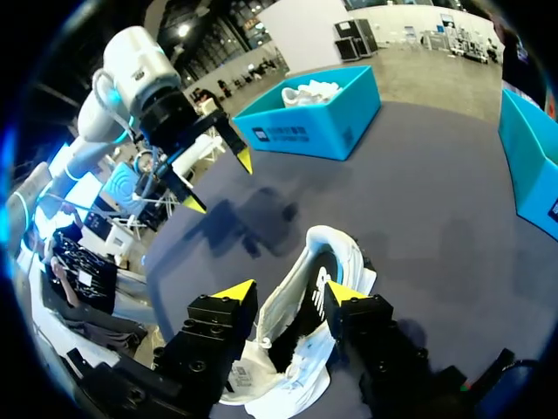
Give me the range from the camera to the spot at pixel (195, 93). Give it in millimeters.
4853mm, roughly.

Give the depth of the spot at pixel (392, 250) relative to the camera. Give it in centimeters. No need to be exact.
I'd say 24cm.

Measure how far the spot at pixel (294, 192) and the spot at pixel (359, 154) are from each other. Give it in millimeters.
Roughly 173mm in a straight line.

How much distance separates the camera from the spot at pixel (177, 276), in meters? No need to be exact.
Around 0.43m.

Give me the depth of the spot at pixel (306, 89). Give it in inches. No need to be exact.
18in or so.

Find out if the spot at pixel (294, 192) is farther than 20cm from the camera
Yes

